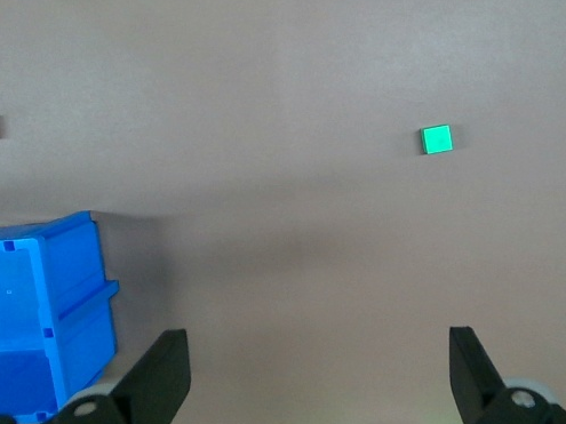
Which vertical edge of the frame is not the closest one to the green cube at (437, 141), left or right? left
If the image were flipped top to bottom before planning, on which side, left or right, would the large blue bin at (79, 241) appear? left
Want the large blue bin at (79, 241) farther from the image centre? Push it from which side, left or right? right
